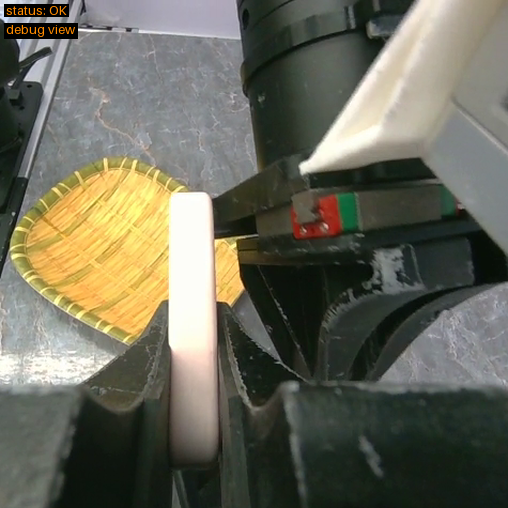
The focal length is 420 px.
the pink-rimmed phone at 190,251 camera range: 4.3 inches
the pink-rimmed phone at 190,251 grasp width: 0.5 inches
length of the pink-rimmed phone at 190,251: 2.7 inches
